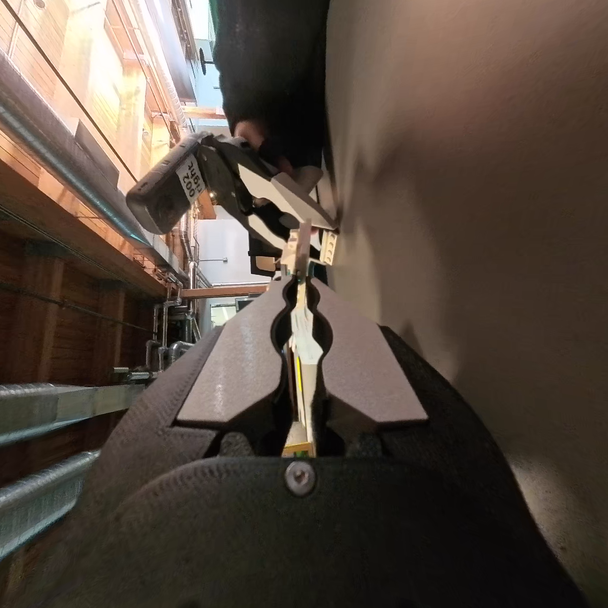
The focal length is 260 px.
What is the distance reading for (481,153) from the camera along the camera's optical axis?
0.228ft

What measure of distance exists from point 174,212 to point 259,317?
0.689ft

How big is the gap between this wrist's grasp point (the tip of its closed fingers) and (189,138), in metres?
0.216

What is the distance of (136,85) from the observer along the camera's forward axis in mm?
4922

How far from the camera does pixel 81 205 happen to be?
11.030 feet

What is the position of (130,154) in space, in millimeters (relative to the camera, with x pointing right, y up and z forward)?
(-3082, 2670, 4543)

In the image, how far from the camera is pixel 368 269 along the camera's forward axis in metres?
0.152

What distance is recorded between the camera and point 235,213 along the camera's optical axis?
283 mm

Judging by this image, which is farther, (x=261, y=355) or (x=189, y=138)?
(x=189, y=138)

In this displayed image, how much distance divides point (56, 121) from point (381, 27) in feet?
11.087

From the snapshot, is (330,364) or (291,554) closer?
(291,554)

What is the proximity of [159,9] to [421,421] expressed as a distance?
752.1 centimetres

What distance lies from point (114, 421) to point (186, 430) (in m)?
4.812

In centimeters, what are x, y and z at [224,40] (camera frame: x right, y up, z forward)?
(-7.0, 23.5, 22.8)

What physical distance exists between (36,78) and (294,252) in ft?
16.400

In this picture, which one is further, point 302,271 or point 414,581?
point 302,271

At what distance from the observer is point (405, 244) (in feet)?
0.361

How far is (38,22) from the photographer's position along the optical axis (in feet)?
10.103

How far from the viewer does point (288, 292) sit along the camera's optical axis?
118 mm

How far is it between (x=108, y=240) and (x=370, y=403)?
4.946 m

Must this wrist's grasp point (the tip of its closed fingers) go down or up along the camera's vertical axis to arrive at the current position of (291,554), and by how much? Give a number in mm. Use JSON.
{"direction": "down", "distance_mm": 55}

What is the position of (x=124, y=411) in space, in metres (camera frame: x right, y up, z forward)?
(-2.719, -1.629, 3.866)

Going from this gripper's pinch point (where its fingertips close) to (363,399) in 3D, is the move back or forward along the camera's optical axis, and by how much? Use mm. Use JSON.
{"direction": "back", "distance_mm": 83}

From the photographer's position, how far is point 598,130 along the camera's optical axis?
0.045 metres

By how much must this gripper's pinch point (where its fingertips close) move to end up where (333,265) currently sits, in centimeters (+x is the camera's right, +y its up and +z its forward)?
(2.7, 2.0, 7.8)

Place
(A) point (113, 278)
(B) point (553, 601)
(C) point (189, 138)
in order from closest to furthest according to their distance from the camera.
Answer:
1. (B) point (553, 601)
2. (C) point (189, 138)
3. (A) point (113, 278)

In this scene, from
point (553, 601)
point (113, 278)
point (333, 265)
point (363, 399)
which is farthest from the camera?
point (113, 278)
